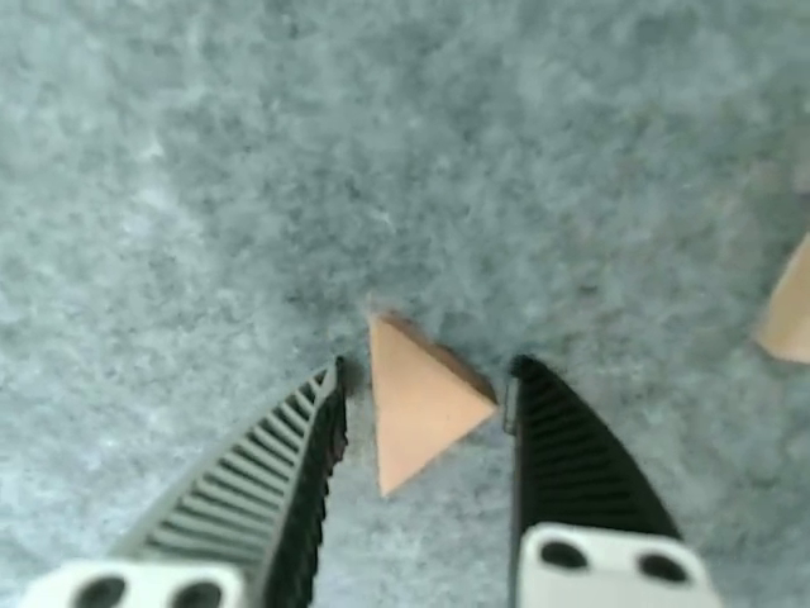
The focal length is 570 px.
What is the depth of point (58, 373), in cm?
11.7
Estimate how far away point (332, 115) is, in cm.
9.5
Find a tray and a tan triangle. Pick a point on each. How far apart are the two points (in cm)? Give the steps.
Tray: pixel (790, 304), depth ≈ 11.1 cm
Tan triangle: pixel (425, 405), depth ≈ 11.8 cm
Gap across the image ≈ 7.3 cm
Depth gap = 11.8 − 11.1 = 0.7 cm
Total distance = √(gap across the image² + depth gap²) = √(7.3² + 0.7²) = 7.3 cm
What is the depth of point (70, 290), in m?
0.109
